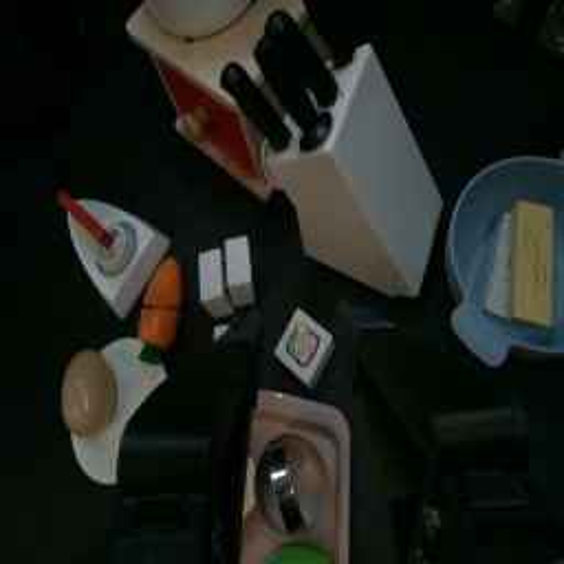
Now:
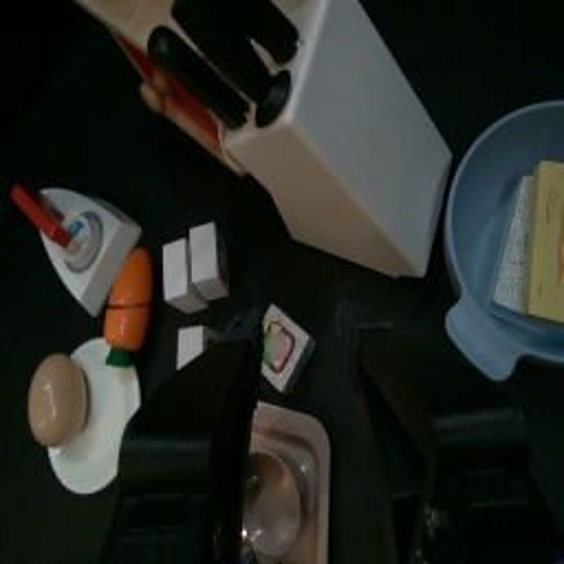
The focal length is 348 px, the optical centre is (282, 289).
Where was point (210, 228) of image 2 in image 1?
[243, 240]
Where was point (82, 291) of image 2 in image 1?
[114, 294]
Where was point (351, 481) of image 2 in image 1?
[367, 463]
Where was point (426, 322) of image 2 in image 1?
[429, 328]
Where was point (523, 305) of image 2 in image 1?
[508, 311]
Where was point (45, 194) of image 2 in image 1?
[80, 204]
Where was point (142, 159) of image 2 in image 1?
[170, 181]
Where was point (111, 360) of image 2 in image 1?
[143, 356]
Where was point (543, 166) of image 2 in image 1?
[520, 205]
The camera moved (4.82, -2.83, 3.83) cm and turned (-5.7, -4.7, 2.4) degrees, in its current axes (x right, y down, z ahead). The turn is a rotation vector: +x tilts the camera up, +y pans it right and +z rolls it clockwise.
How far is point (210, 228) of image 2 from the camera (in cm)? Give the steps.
Match in image 1: (243, 240)
Lens distortion: small, but non-square pixels can throw off triangulation
Estimated depth ≈ 28.9 cm
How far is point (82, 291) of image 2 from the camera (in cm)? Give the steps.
Match in image 1: (114, 294)
Lens distortion: small
Corrected for the turn = (114, 294) rotated by (5.7, 4.7, -2.4) degrees = (147, 266)
Disparity in x = 147 − 82 = 65 px
Pixels from centre = 147 − 282 = -135 px
Depth = (focal length × move right − pixels from centre × move ahead) / disparity = (348 × 4.82 − (-135) × 3.83) / 65 = (1677.36 − (-517.05)) / 65 = 2194.41 / 65 = 33.8 cm
